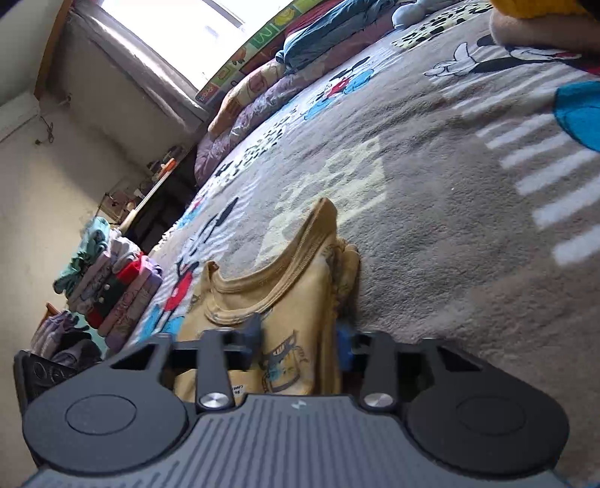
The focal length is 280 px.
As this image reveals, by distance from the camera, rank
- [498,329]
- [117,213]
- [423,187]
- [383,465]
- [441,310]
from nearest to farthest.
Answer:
1. [383,465]
2. [498,329]
3. [441,310]
4. [423,187]
5. [117,213]

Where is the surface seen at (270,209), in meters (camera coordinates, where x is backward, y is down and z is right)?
(-0.333, -0.053, -0.032)

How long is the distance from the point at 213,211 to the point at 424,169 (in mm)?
532

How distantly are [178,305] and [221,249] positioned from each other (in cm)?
9.9

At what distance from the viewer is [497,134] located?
0.14 meters

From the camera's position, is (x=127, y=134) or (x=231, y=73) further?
(x=127, y=134)

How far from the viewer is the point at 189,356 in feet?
0.27

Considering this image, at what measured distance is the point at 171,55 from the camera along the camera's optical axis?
4.665 feet

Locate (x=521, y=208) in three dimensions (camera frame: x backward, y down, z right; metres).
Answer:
(-0.101, -0.021, 0.107)

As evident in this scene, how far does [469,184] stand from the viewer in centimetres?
13.5

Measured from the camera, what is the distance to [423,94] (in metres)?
0.24

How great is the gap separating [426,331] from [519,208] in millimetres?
75

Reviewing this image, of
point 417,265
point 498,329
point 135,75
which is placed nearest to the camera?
point 498,329

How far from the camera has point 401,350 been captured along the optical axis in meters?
0.08

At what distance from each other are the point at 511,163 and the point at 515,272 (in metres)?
0.07

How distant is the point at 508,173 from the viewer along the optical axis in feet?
0.38

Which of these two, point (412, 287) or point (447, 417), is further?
point (412, 287)

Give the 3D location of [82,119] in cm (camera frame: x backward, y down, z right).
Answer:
(-173.7, -120.5, -193.1)

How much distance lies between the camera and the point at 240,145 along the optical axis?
1.18 m

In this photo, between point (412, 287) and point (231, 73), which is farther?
point (231, 73)

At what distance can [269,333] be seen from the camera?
133 millimetres

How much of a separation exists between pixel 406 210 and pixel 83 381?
0.585 feet
